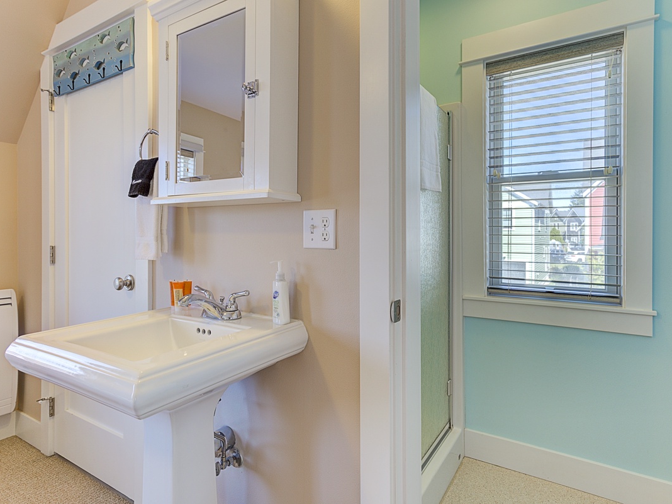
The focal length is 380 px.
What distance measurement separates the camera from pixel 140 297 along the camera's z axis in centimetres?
162

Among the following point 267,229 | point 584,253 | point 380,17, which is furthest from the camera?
point 584,253

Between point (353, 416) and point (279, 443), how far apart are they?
1.02ft

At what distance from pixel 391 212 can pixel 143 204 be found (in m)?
0.99

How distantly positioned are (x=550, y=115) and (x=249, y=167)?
1485 mm

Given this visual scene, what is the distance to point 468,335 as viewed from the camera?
1983mm

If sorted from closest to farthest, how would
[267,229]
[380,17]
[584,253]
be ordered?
[380,17] < [267,229] < [584,253]

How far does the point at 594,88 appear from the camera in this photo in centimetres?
169

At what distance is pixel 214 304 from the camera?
1.25 metres

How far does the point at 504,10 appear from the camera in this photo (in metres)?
1.87

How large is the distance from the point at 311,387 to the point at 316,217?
525mm

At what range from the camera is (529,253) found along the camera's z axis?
1.86m

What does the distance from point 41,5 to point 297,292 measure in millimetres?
2009

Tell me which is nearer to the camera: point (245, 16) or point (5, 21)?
point (245, 16)

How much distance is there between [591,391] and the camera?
1.70 metres

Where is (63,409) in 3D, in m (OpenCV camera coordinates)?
(-1.39, 0.81, 1.95)

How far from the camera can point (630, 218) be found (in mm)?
1583

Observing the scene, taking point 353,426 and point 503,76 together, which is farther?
point 503,76

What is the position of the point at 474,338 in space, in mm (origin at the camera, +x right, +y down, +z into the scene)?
(718, 452, 1972)

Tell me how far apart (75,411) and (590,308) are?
2494 millimetres

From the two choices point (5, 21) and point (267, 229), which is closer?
point (267, 229)

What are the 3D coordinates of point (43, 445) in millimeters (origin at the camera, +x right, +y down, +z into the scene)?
(-1555, 1026, 2033)

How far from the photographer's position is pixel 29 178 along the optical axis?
7.06ft
